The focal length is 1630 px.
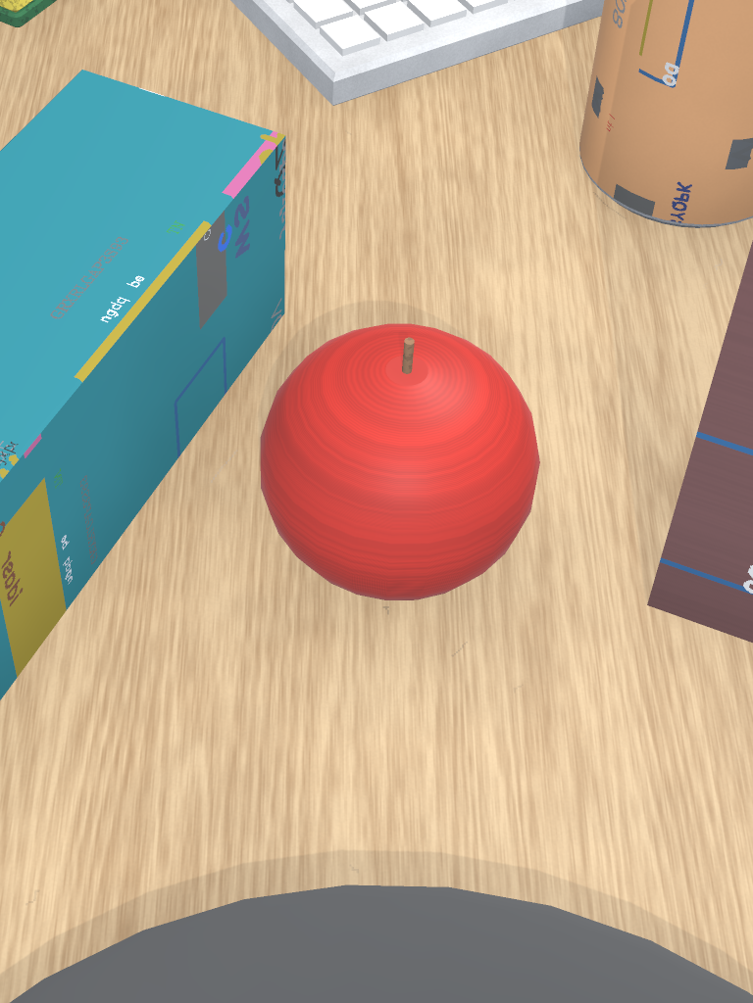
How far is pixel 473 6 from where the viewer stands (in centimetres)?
60.6

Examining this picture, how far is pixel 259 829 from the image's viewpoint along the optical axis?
0.399m

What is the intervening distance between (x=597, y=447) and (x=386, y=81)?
0.606ft

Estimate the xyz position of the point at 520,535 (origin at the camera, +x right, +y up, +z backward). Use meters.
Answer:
(0.041, -0.010, -0.464)

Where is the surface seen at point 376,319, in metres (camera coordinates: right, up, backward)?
(0.000, 0.058, -0.519)

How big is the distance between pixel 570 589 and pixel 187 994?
0.159 m

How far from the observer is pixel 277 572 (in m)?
0.451

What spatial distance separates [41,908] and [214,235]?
18.1cm

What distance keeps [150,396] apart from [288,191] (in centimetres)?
14.5

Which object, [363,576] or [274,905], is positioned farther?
[363,576]

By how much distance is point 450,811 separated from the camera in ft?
1.328

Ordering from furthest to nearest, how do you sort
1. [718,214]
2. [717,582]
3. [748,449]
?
[718,214] → [717,582] → [748,449]

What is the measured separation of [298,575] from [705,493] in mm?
114

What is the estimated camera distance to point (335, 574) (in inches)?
16.49

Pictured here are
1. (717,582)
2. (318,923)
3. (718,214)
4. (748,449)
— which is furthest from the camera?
(718,214)

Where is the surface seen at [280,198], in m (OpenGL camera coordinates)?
(-0.028, 0.089, -0.479)

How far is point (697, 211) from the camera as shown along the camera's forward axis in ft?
1.787

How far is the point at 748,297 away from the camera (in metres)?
0.360

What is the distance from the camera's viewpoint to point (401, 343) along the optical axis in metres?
0.415

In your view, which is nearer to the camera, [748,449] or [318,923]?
[318,923]

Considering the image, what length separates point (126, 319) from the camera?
41.1 centimetres

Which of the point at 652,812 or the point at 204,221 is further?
the point at 204,221

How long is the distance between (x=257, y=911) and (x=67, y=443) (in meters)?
0.123
